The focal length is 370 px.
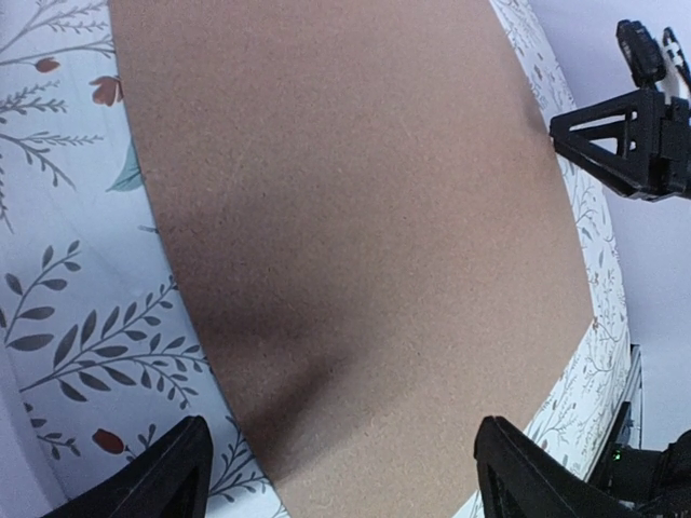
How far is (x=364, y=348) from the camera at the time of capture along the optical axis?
0.134 meters

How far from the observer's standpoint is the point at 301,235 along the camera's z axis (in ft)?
0.410

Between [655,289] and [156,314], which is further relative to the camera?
[655,289]

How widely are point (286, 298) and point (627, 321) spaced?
1.556 ft

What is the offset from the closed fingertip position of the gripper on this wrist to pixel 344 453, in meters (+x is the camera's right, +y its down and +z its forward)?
(0.001, 0.022, 0.029)

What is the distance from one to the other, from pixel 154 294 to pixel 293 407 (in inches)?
2.26

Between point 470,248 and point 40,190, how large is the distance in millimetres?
180

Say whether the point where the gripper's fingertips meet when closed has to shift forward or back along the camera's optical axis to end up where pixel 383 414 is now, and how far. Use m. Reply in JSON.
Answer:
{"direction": "forward", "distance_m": 0.041}

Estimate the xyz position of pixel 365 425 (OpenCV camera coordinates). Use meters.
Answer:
(0.009, 0.065, 0.129)

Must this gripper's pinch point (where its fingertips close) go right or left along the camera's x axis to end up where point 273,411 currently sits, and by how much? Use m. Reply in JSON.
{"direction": "left", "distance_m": 0.022}

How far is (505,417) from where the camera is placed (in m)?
0.184

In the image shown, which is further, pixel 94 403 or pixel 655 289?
pixel 655 289

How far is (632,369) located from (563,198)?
0.321 metres

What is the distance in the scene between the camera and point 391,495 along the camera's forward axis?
5.17 inches

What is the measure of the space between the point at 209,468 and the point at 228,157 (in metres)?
0.097

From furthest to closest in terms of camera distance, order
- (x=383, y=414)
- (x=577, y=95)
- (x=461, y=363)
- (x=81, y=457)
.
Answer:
(x=577, y=95), (x=461, y=363), (x=383, y=414), (x=81, y=457)

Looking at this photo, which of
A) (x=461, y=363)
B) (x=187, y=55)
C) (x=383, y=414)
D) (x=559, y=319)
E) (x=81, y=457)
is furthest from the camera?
(x=559, y=319)

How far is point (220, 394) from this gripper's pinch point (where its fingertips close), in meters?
0.039

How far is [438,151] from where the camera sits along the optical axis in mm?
175

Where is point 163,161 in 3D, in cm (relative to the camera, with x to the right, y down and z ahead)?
(-5.4, -2.8, 10.1)

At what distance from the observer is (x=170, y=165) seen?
10.2cm

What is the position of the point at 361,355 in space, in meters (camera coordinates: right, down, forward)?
(0.007, 0.037, 0.132)

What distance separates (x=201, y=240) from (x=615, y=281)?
440mm

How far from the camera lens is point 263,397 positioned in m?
0.109

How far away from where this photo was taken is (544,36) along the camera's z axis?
0.344 metres

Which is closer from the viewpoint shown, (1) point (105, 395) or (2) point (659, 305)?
(1) point (105, 395)

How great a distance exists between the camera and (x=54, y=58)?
3.17 inches
